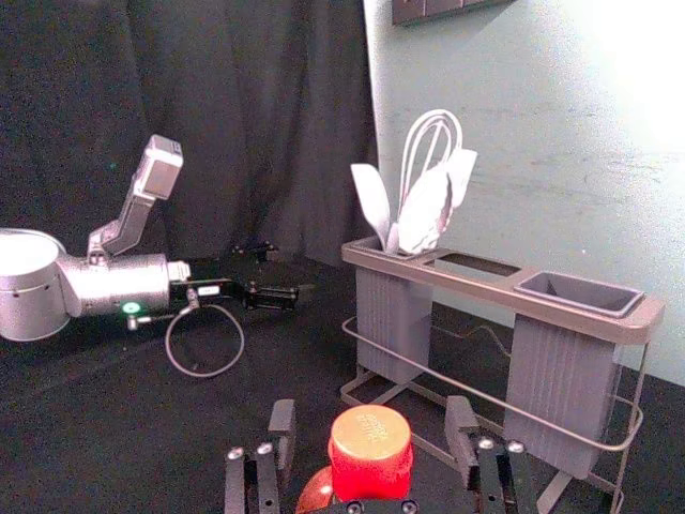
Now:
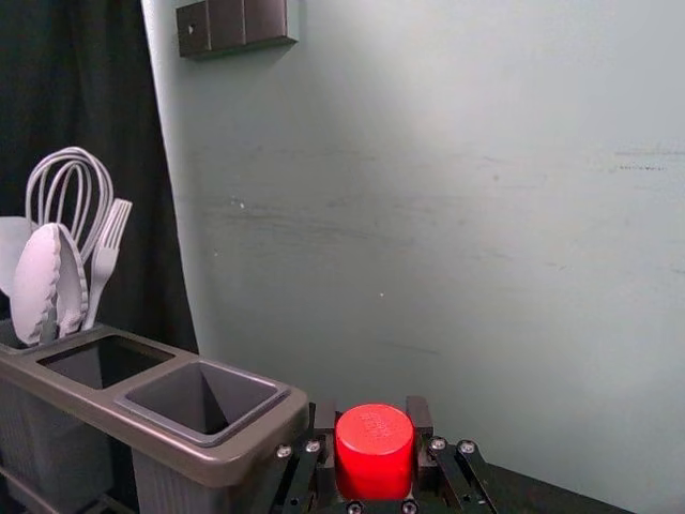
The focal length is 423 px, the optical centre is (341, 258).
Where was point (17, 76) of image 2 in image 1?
[266, 53]
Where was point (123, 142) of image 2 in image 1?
[336, 106]
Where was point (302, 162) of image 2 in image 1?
[508, 120]
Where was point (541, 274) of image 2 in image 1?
out of view
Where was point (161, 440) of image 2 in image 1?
[575, 312]
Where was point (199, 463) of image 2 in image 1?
[617, 327]
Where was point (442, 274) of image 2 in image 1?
[660, 233]
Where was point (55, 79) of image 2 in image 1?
[289, 53]
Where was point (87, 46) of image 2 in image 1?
[313, 21]
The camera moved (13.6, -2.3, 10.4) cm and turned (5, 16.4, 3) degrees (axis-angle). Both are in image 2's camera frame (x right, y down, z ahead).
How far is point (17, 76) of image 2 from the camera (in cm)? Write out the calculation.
Match in image 1: (266, 53)
Lens distortion: small
With the camera's turn undone = (266, 53) rotated by (-5, -16.4, -3) degrees = (126, 87)
Disparity in x = 126 - 17 = 109 px
Pixels from centre = 126 - 341 = -215 px
Depth = (focal length * move right - pixels from centre * move ahead) / disparity = (423 * 13.6 - (-215) * 10.4) / 109 = (5752.8 - (-2236)) / 109 = 7988.8 / 109 = 73.3 cm
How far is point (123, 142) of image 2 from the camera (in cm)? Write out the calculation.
Match in image 1: (336, 106)
Lens distortion: small
With the camera's turn undone = (336, 106) rotated by (-5, -16.4, -3) degrees = (206, 144)
Disparity in x = 206 - 123 = 83 px
Pixels from centre = 206 - 341 = -135 px
Depth = (focal length * move right - pixels from centre * move ahead) / disparity = (423 * 13.6 - (-135) * 10.4) / 83 = (5752.8 - (-1404)) / 83 = 7156.8 / 83 = 86.2 cm
